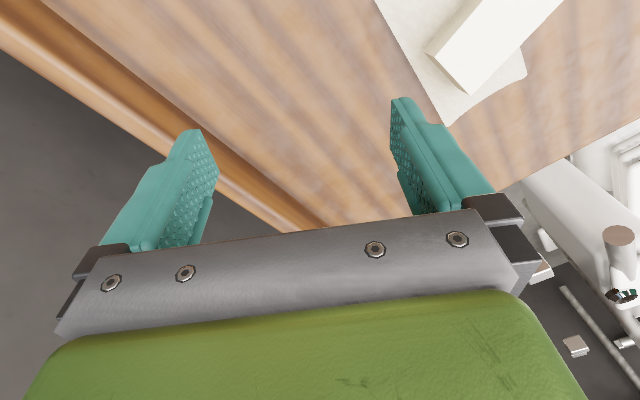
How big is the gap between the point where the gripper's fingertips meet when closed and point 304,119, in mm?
280

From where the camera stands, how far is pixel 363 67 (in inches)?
14.71

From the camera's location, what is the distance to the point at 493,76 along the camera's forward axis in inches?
15.28

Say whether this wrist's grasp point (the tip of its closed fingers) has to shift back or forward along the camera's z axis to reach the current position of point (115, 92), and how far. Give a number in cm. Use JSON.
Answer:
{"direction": "forward", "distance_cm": 16.4}

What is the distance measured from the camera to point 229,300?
5.8cm

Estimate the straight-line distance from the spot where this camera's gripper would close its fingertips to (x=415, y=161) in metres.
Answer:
0.068

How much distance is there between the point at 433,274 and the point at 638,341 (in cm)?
147.3

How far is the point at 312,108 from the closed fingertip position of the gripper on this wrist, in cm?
27.4

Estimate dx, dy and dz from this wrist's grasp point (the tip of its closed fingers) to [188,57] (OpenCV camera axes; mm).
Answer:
(-149, -141, 197)

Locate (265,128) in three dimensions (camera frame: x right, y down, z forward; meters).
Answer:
(-0.080, -0.105, 0.420)

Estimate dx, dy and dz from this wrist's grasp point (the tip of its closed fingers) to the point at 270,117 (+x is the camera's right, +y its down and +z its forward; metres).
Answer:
(-0.060, -0.086, 0.259)

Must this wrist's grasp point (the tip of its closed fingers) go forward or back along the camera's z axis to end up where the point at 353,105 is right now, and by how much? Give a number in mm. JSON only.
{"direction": "forward", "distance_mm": 259}

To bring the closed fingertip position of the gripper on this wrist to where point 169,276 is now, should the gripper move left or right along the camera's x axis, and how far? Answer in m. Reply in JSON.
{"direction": "left", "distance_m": 0.023}

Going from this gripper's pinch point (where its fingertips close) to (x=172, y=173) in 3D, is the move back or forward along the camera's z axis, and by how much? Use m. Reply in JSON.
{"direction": "back", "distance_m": 0.034}

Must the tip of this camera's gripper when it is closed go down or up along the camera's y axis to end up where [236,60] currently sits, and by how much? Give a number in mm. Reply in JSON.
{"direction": "up", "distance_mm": 141}

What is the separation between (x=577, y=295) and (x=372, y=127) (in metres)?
2.714

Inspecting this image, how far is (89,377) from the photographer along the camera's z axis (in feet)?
0.165

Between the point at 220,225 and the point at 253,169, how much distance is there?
64.2 centimetres

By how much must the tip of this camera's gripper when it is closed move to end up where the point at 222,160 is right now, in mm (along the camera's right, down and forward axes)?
(-127, -24, 255)

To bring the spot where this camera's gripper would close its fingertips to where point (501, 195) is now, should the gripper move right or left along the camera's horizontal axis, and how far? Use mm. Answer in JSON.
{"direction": "right", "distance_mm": 62}
